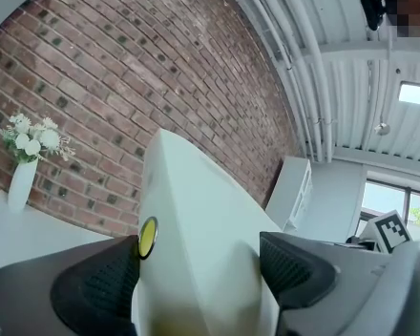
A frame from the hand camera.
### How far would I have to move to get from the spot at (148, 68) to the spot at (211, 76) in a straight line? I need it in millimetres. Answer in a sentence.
The distance from the spot at (148, 68) to the spot at (211, 76) is 375 millimeters.

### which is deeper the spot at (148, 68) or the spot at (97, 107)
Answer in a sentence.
Between the spot at (148, 68) and the spot at (97, 107), the greater distance from the camera belongs to the spot at (148, 68).

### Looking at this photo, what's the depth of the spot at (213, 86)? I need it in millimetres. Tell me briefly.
The depth at the spot at (213, 86) is 782 millimeters.

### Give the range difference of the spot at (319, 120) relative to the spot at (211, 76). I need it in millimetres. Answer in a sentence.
With the spot at (211, 76) set to zero depth, the spot at (319, 120) sits at 817 millimeters.

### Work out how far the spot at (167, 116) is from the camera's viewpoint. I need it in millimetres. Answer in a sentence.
The spot at (167, 116) lies at roughly 641 millimeters from the camera.

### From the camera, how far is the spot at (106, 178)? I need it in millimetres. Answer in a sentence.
The distance between the lens and the spot at (106, 178) is 508 millimeters.

